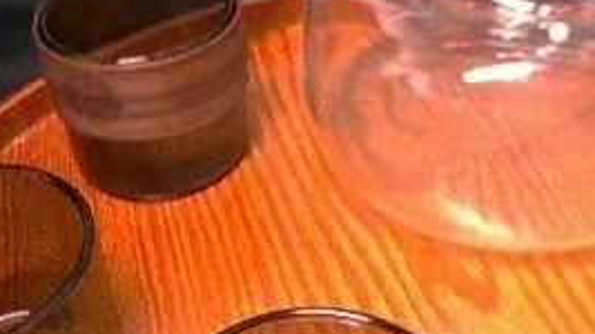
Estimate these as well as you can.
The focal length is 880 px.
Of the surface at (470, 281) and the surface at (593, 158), the surface at (470, 281) is lower.
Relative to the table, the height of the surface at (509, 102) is 6.1 cm.
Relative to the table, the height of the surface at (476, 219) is 2.4 cm.
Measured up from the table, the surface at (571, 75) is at 6.8 cm.
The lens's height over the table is 20.5 cm.
